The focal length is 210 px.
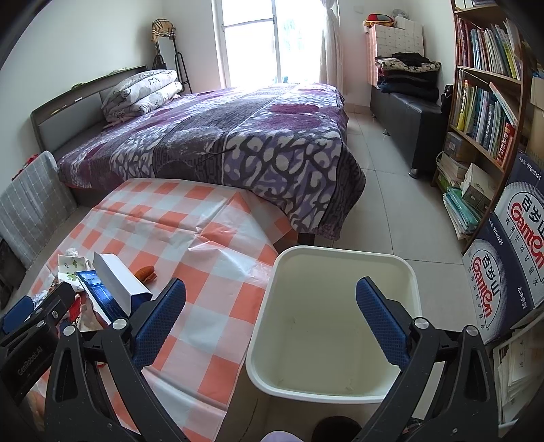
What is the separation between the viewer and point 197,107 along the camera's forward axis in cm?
98.3

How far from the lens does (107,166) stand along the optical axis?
2.141 ft

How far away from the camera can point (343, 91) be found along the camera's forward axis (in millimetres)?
1914

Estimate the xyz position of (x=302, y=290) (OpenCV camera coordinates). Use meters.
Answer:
(0.057, 0.131, 0.384)

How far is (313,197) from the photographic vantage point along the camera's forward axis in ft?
1.481

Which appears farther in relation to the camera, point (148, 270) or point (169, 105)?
point (169, 105)

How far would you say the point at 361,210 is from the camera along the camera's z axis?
2.606ft

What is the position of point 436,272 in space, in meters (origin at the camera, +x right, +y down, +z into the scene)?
(0.559, 0.171, 0.535)

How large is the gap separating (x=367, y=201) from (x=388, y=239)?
223 mm

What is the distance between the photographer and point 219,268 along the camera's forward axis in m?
0.314

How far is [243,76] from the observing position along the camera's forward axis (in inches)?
86.27

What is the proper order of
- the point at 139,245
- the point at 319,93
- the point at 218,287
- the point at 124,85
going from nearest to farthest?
the point at 218,287 → the point at 139,245 → the point at 319,93 → the point at 124,85

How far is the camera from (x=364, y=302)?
0.096m

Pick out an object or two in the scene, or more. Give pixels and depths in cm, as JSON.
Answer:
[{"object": "bin", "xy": [340, 272], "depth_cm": 33.5}]

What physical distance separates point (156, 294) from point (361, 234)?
2.157 feet

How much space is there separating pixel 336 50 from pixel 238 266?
236.4cm

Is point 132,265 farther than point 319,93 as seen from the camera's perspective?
No

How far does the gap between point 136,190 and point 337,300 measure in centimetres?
60.7
